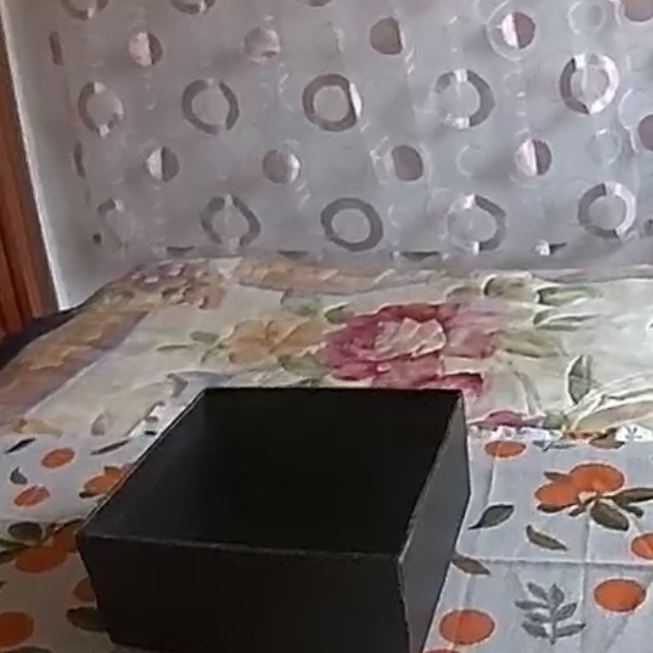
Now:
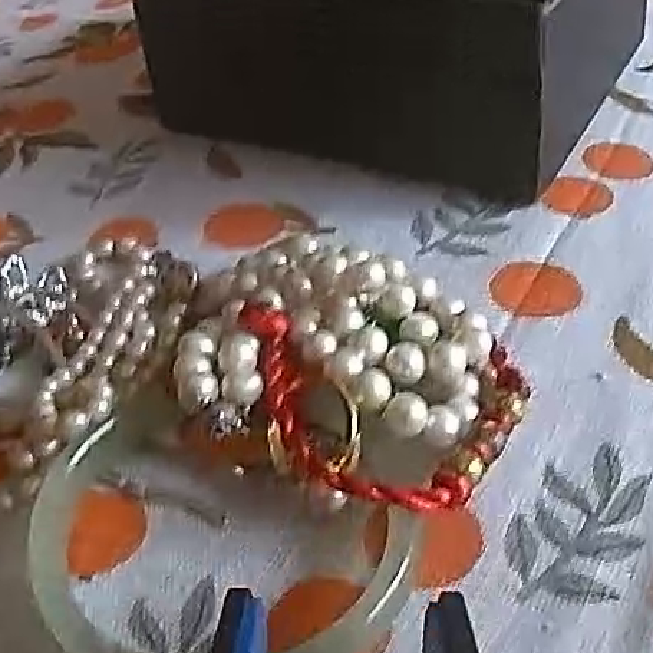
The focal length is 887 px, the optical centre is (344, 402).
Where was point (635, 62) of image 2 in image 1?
[467, 520]
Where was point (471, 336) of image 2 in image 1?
out of view
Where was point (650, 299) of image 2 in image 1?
out of view
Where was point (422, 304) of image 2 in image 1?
out of view
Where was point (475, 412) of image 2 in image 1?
out of view
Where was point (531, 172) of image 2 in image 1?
out of view
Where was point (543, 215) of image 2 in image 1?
out of view
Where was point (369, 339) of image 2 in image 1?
out of view
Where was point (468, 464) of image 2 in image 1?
out of view
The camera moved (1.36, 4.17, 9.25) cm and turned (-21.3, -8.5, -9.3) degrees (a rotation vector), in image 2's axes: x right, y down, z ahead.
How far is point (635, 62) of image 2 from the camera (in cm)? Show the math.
Same point in image 1: (467, 520)
Lens distortion: too large to triangulate
Depth ≈ 28.7 cm
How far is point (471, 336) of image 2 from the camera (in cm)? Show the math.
Same point in image 1: out of view, so can't triangulate
Depth ≈ 17.4 cm
